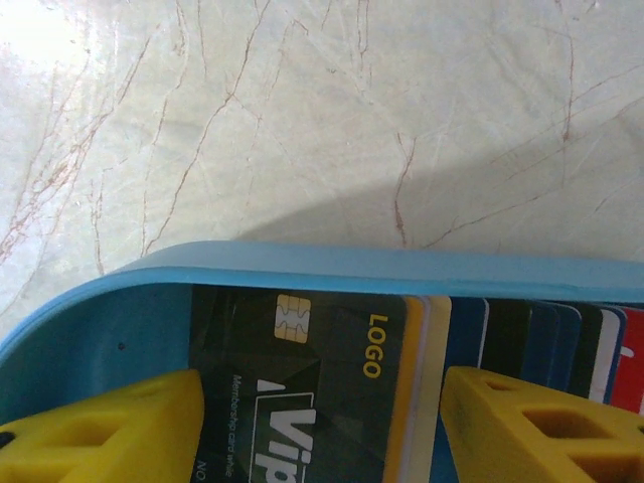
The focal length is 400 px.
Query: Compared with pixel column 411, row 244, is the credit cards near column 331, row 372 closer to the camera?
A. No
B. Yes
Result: B
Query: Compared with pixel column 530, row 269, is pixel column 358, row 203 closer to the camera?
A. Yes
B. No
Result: B
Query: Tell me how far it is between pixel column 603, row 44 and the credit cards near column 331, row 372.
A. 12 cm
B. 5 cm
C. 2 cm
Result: A
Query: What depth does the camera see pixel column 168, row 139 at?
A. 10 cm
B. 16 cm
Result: A
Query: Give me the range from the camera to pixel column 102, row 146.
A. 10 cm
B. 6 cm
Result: A
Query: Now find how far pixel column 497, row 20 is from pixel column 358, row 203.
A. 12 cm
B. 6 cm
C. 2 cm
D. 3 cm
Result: B
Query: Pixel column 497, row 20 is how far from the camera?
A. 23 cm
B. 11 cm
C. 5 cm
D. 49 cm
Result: B
